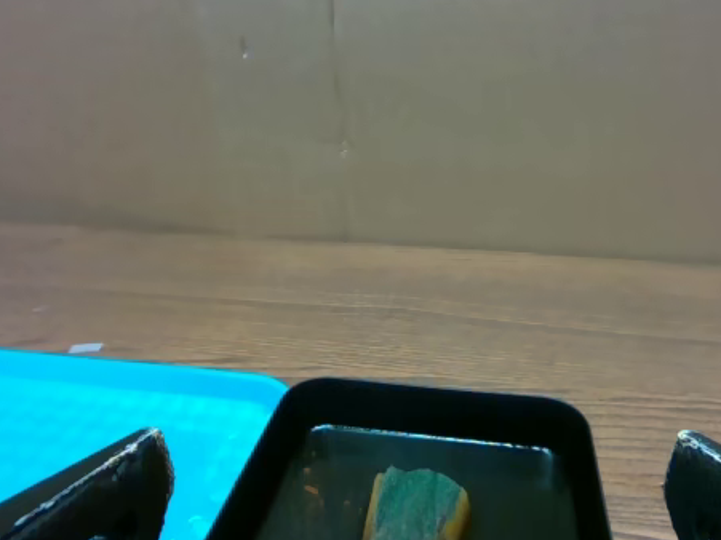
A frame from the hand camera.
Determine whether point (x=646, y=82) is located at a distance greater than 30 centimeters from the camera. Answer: Yes.
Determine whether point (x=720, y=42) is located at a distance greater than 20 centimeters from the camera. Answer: Yes.
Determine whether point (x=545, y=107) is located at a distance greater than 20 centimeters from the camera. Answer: Yes.
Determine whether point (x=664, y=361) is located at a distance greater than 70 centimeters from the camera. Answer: No.
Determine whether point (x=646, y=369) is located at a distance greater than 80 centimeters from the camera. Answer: No.
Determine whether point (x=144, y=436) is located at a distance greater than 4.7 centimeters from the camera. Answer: Yes.
